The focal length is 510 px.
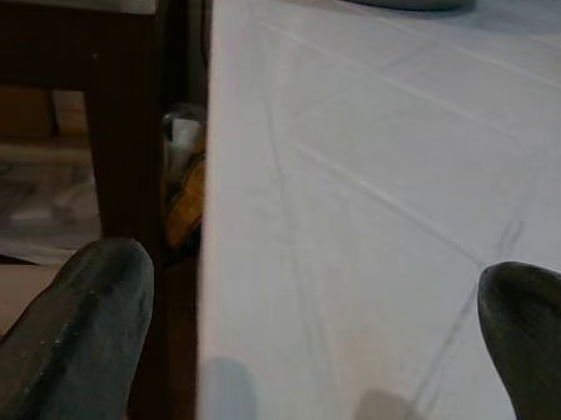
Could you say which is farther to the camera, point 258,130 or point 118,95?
point 118,95

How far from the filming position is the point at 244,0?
1.352 ft

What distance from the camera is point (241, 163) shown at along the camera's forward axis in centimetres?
21.2

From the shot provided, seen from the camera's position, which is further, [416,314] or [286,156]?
[286,156]

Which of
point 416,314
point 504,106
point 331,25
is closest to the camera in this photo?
point 416,314

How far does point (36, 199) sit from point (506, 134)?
2.758ft

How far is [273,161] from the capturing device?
21.7 centimetres

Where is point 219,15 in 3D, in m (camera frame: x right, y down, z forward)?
(-0.043, -0.140, 0.374)

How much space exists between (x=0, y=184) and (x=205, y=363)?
934 mm

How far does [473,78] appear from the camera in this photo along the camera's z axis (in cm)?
33.5

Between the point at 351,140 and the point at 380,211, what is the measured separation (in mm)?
56

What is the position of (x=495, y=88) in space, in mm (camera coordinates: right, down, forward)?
(138, -78, 328)

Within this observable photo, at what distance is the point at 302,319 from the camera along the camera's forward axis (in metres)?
0.147

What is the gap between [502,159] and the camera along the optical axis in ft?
0.811

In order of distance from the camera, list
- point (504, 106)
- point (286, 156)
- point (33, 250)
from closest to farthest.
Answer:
point (286, 156)
point (504, 106)
point (33, 250)

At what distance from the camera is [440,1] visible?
455 millimetres

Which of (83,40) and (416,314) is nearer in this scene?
(416,314)

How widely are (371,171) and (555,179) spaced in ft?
0.301

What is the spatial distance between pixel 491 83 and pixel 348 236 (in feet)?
0.690

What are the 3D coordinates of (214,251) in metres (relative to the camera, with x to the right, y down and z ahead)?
(-0.021, 0.014, 0.166)

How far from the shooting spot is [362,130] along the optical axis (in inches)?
9.92

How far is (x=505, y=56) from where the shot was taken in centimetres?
38.4

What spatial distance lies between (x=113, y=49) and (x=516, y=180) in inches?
13.09
